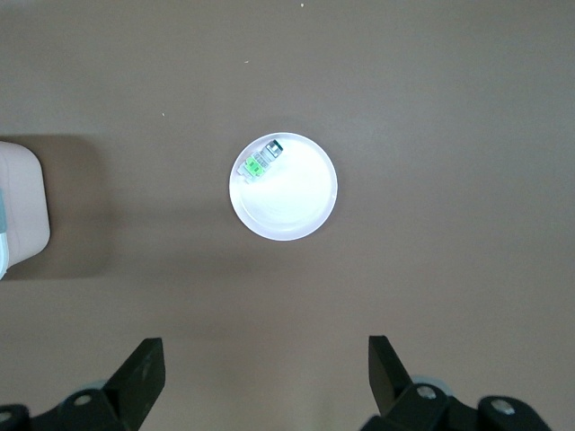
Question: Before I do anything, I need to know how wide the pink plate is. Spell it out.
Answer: seven inches

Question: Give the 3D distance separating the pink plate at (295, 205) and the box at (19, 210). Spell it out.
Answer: seventeen inches

